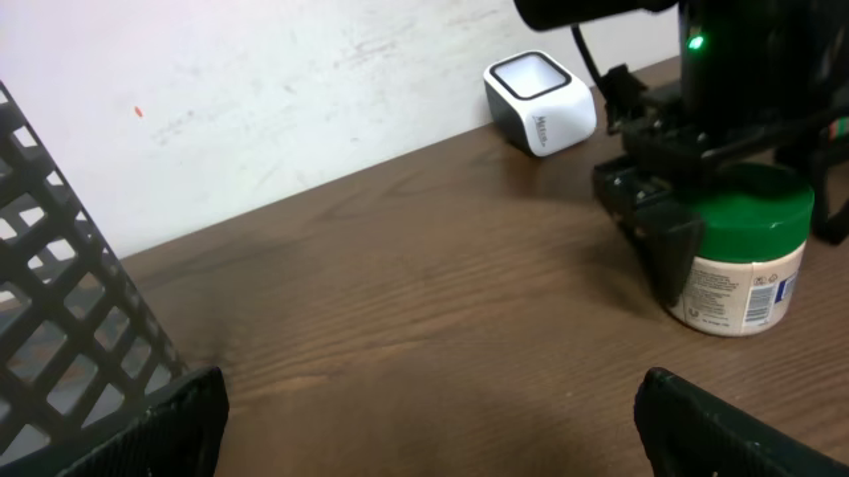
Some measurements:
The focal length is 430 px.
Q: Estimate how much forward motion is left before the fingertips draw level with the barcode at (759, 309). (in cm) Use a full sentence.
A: Measured along the approach axis, the fingertips are short of the barcode at (759, 309) by 12.7 cm.
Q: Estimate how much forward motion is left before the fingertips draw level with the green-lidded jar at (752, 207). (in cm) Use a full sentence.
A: Measured along the approach axis, the fingertips are short of the green-lidded jar at (752, 207) by 13.2 cm.
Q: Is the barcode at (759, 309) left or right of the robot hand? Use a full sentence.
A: In the photo, the barcode at (759, 309) is found to the right of the gripper.
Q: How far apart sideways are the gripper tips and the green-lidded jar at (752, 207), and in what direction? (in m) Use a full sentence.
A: In the left-right direction, the green-lidded jar at (752, 207) is displaced from the claw by 0.166 m to the right.
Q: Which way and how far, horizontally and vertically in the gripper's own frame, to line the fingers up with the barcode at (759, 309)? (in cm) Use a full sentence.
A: To line the gripper up with the barcode at (759, 309) in its own frame, it should move 18.7 cm to the right and 6.8 cm down.
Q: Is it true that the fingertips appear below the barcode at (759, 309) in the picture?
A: Yes.
